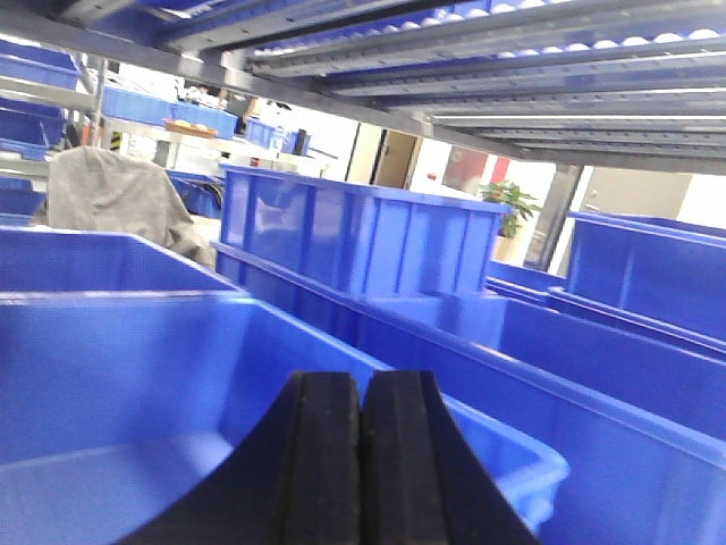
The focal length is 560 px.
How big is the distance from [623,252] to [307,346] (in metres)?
0.655

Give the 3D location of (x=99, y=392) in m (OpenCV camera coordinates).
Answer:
(-0.245, 0.140, 0.546)

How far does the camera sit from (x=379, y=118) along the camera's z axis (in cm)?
119.7

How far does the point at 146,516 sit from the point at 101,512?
0.037m

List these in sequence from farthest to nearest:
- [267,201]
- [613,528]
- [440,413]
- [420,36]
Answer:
[267,201] > [420,36] > [613,528] > [440,413]

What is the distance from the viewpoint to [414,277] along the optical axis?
85.6 cm

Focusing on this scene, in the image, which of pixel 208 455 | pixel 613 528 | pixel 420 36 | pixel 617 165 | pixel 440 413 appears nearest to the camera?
pixel 440 413

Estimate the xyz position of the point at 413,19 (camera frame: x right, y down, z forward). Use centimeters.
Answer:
(7.7, -28.0, 68.5)

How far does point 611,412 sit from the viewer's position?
1.526 ft

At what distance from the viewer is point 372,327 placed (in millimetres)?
721

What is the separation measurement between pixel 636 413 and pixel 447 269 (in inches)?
18.07

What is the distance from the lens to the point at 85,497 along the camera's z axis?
0.487m

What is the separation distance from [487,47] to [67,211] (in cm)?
147.6

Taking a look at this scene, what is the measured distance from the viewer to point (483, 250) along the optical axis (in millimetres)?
936

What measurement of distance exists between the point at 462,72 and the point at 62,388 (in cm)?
67.9

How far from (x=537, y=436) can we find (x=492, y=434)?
167mm

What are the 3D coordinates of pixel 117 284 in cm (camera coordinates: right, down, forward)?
(-40.5, 6.2, 97.3)

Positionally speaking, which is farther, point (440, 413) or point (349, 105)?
point (349, 105)

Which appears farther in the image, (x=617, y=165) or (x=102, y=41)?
(x=617, y=165)

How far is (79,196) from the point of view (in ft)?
5.835

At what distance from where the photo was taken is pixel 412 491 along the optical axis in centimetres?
8.1

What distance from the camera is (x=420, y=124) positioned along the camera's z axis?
1260 millimetres

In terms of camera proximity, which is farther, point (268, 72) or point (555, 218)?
point (555, 218)
